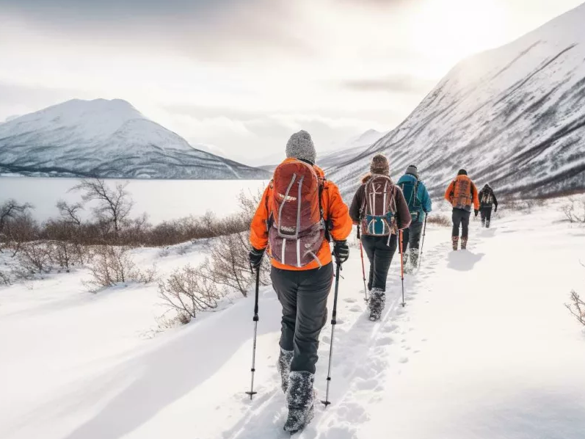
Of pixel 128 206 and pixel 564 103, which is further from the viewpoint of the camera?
pixel 564 103

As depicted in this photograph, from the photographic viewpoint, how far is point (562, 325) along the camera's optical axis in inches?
154

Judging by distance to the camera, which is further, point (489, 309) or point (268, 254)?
point (489, 309)

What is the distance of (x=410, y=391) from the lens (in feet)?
10.9

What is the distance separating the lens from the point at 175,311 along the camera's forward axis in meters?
9.24

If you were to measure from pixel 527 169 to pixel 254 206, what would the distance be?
197ft

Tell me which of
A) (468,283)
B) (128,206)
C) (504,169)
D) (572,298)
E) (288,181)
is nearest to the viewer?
(288,181)

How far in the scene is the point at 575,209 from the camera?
1565cm

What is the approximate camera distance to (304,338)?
3326 millimetres

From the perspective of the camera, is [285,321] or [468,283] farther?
[468,283]

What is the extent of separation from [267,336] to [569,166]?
204ft

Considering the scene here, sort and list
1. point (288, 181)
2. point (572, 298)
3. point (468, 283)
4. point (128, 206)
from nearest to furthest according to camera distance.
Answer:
point (288, 181)
point (572, 298)
point (468, 283)
point (128, 206)

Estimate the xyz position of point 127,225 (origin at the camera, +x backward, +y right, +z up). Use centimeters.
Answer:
(-4412, -2130, -73)

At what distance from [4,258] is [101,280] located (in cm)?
1081

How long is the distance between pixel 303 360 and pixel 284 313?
0.53m

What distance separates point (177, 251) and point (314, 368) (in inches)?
853

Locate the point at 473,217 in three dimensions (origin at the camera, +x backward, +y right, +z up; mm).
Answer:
(-18842, 10773, 119)

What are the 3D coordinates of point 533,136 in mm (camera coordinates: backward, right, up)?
(-66309, 51806, 17850)

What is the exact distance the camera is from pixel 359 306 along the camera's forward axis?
6226 millimetres

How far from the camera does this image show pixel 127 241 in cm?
3281

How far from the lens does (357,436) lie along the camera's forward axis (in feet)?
9.68

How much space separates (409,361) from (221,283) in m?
6.36

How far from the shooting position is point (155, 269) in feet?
58.1
